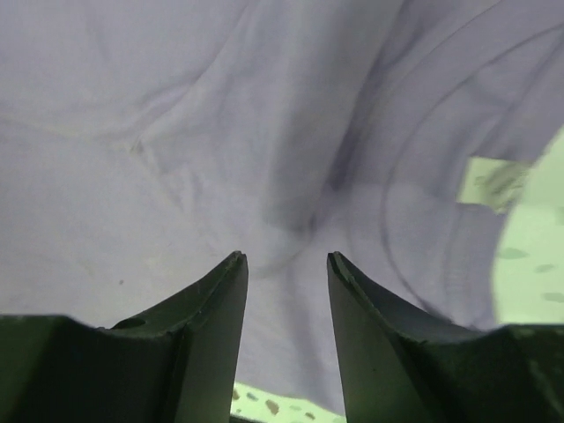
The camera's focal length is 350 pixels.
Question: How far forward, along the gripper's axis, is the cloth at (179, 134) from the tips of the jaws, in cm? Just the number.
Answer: 8.8

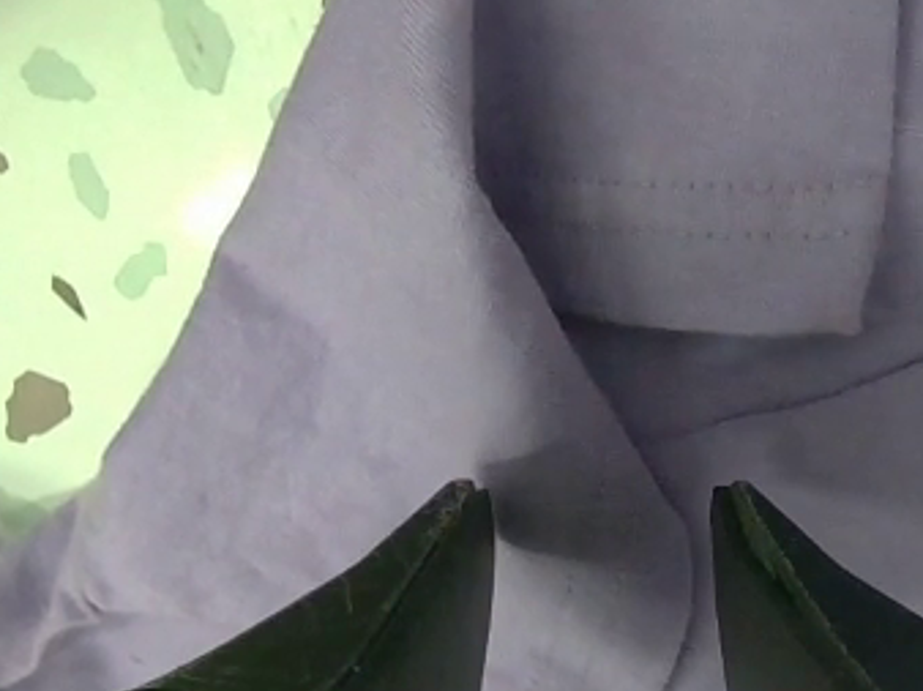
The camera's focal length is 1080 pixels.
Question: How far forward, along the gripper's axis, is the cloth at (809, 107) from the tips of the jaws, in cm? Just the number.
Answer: 3.3

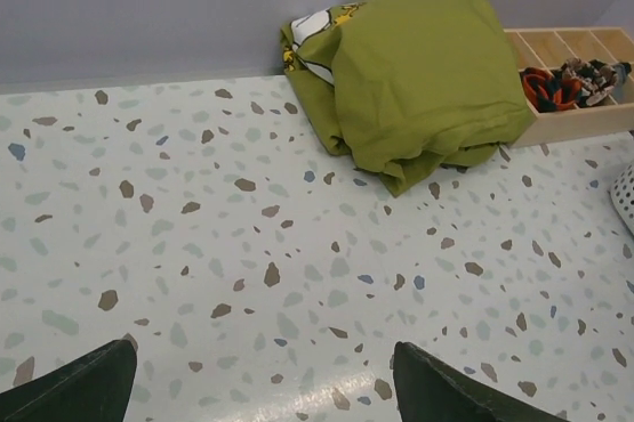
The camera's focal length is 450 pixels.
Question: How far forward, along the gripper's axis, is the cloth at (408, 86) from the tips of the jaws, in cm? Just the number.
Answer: 34.1

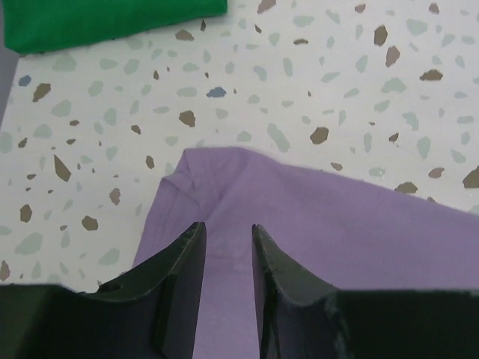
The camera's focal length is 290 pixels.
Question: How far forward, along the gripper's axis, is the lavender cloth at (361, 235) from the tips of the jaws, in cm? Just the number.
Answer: 5.8

